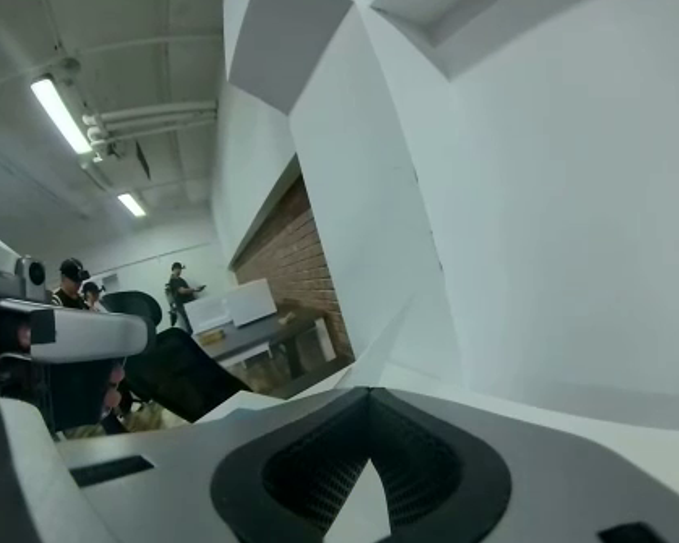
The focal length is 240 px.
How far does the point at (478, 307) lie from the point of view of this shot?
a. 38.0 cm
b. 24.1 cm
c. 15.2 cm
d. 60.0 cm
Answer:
a
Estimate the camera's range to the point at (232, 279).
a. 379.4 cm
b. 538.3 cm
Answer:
b
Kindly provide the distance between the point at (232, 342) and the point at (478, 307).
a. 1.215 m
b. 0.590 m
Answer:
a
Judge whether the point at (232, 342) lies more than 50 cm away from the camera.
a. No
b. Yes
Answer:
b
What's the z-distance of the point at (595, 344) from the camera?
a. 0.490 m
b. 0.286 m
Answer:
b
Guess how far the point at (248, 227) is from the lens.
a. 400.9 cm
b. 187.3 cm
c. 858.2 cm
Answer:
b
